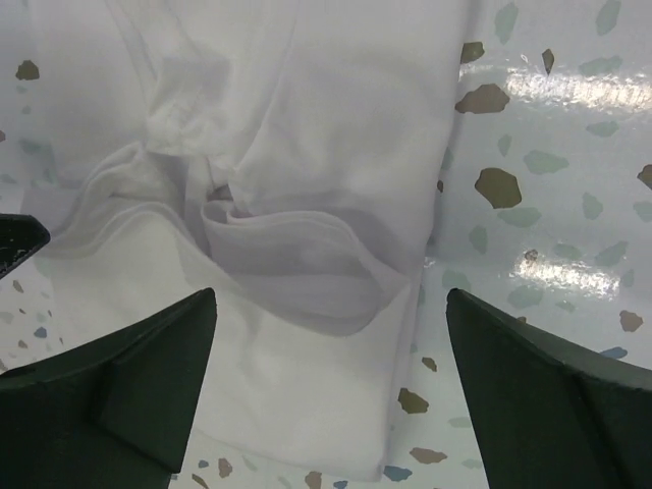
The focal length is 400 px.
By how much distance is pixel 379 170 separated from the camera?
0.621 ft

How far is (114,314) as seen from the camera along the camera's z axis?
26.4 centimetres

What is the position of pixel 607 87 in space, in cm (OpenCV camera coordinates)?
(10.5, -6.3, 15.3)

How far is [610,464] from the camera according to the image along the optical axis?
6.4cm

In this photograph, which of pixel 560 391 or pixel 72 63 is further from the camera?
pixel 72 63

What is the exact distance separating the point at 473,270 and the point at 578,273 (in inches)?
1.77

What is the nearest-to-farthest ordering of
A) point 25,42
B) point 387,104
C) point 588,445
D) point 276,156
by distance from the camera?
point 588,445 < point 387,104 < point 276,156 < point 25,42

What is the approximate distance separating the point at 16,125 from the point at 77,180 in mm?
52

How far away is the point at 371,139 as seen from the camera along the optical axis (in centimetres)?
18.6

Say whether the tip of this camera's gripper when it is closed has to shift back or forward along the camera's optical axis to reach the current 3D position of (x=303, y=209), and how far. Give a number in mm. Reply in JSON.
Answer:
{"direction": "forward", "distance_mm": 58}

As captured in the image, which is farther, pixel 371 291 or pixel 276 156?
pixel 276 156

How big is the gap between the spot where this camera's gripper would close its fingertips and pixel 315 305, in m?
0.035

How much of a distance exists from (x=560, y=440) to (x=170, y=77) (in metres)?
0.220

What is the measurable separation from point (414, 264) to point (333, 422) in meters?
0.115

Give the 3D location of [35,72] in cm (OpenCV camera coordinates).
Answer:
(-17.3, -10.3, 22.9)

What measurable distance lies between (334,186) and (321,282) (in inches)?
1.90

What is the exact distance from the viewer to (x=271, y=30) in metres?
0.183

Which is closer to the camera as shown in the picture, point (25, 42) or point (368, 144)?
point (368, 144)

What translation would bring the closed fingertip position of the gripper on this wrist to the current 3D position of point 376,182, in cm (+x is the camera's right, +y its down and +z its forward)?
(2.2, -5.0, 4.2)

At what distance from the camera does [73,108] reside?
0.230 m

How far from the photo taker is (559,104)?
15.9 centimetres

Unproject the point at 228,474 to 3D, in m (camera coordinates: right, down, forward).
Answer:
(-0.079, 0.166, 0.296)

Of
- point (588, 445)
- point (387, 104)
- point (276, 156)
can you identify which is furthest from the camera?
point (276, 156)

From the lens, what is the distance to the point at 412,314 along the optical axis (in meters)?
0.208

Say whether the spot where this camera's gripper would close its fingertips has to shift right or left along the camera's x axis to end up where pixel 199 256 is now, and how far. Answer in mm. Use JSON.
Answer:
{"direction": "left", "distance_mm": 65}

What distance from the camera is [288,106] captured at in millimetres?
192
